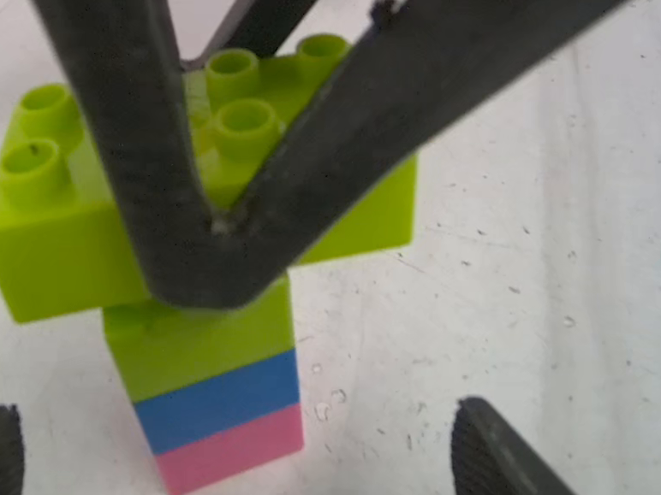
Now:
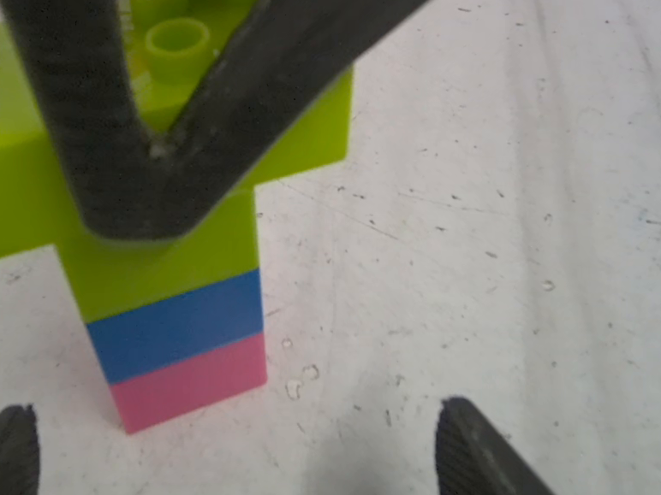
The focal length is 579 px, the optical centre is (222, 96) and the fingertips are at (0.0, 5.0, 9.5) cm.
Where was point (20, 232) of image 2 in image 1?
[92, 290]
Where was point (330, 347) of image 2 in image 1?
[357, 373]
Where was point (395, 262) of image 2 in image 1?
[420, 294]
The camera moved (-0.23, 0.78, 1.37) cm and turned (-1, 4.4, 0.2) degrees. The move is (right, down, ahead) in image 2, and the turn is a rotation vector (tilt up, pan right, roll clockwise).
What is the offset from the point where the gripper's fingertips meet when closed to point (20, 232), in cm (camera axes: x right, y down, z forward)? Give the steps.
In image 1: (92, 290)
Lens distortion: small, but non-square pixels can throw off triangulation
Estimated depth ≈ 7.6 cm
Right of the camera = (x − centre x) × depth ÷ focal length = (20 − 222) × 7.6 ÷ 579 = -2.7 cm
Down from the camera = (y − centre y) × depth ÷ focal length = (232 − 96) × 7.6 ÷ 579 = 1.8 cm
From the fingertips = (right, down, depth) − fingertips = (-2.7, 1.8, 7.6) − (0.0, 5.0, 9.5) = (-2.7, -3.2, -1.9) cm
Is that point where the fingertips would close? no
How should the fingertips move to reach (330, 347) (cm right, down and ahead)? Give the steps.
In image 1: (357, 373)
Lens distortion: small
Without the rotation = (357, 373) rotated by (1, -4.4, -0.2) degrees = (311, 356)
Parallax in x = 311 − 330 = -19 px
Pixels from centre = 311 − 222 = 89 px
Depth = (focal length × move right − pixels from centre × move ahead) ÷ parallax = (579 × (-0.23) − 89 × 1.37) ÷ (-19) = (-133.17 − 121.93) ÷ (-19) = -255.1 ÷ (-19) = 13.4 cm
Right of the camera ≈ 2.5 cm
Down from the camera ≈ 5.4 cm
From the fingertips = (right, down, depth) − fingertips = (2.5, 5.4, 13.4) − (0.0, 5.0, 9.5) = (2.5, 0.4, 3.9) cm
Is that point where the fingertips would close? no
